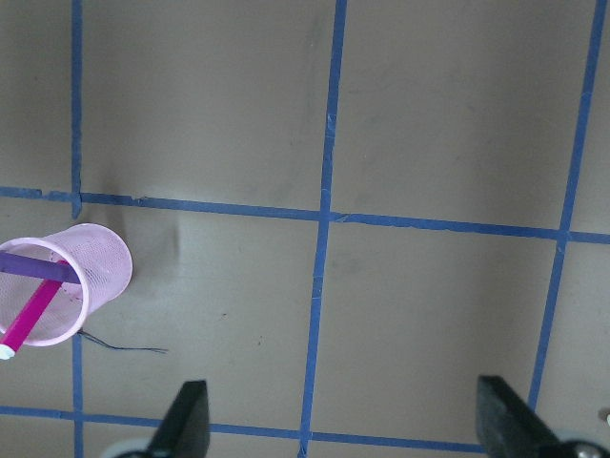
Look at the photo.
**Question:** How much reach is still needed along the approach axis to get level with the pink pen? A rough figure will do. Reply in plain English.
**Answer:** Along the tool axis, the pink pen sits beyond the tool tip by 0.19 meters.

**Question:** Checking alignment with the pink pen: does the arm go left or right? Reply in plain English.
**Answer:** Compared with the jaws, the pink pen is off to the left.

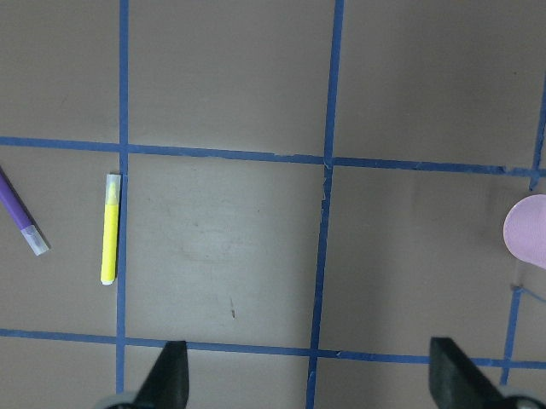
**Question:** How much reach is still needed along the approach axis to get level with the purple pen? A rough figure will do. Reply in plain English.
**Answer:** Along the tool axis, the purple pen sits beyond the tool tip by 0.30 meters.

**Question:** Checking alignment with the purple pen: does the arm go left or right? Reply in plain English.
**Answer:** Compared with the jaws, the purple pen is off to the left.

